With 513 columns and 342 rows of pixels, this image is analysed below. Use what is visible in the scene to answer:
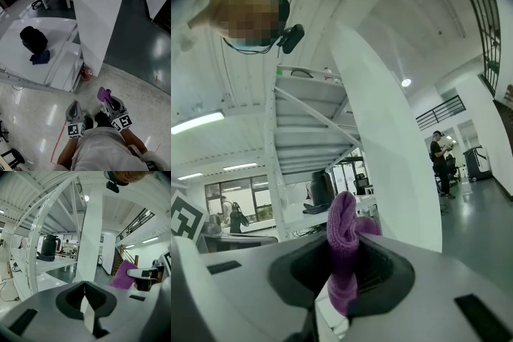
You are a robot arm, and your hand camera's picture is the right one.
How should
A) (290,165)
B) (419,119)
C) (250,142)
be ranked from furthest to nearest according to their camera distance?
1. (419,119)
2. (250,142)
3. (290,165)

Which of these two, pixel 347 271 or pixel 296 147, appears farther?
pixel 296 147

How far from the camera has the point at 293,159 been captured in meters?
0.88

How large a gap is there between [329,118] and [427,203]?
1.08m

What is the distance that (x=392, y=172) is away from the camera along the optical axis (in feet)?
1.37

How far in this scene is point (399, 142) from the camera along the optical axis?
37.2 cm

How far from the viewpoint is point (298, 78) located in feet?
1.91

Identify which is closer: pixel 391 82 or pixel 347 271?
pixel 347 271

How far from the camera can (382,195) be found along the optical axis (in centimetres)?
47.5

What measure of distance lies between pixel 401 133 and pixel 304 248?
17.41 inches

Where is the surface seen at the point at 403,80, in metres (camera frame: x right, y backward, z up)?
(2.652, -3.747, 4.008)

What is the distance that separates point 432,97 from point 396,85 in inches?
225.32

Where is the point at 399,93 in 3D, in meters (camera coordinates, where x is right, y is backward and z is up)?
(0.292, -0.474, 0.408)

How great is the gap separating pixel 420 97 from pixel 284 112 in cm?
617.7

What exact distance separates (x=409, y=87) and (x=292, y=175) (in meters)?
6.04

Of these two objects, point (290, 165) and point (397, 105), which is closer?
point (397, 105)

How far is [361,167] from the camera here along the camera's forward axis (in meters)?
5.51

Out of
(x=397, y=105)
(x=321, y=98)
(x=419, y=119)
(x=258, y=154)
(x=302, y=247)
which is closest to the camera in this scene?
(x=302, y=247)

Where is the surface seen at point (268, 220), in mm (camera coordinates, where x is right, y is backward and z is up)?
(-3339, -4241, -2214)

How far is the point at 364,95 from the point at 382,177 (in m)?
0.41

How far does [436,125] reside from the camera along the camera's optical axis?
395.8 centimetres

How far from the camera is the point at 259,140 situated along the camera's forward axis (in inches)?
108.50

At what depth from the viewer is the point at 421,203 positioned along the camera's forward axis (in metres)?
0.34
